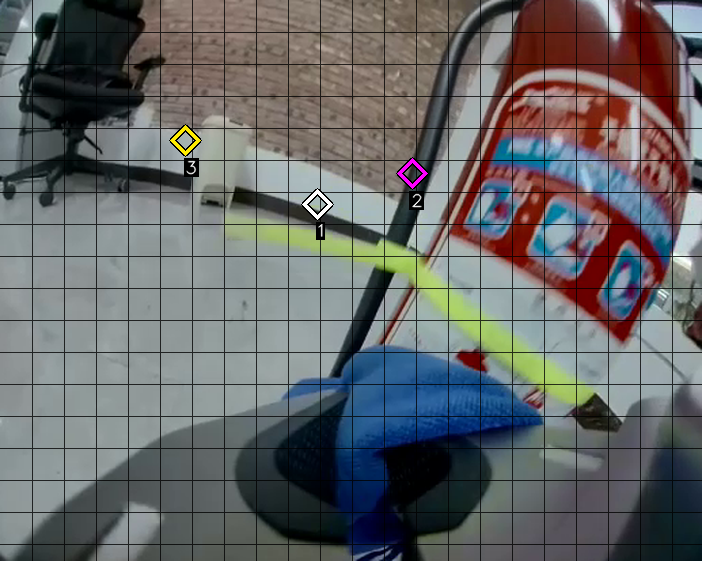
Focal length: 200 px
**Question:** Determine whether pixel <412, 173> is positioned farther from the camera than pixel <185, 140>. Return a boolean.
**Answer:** false

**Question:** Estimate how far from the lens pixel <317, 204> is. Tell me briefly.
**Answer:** Roughly 125.4 centimetres from the viewpoint.

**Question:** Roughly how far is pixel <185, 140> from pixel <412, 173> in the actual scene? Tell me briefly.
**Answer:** 153.3 centimetres or so.

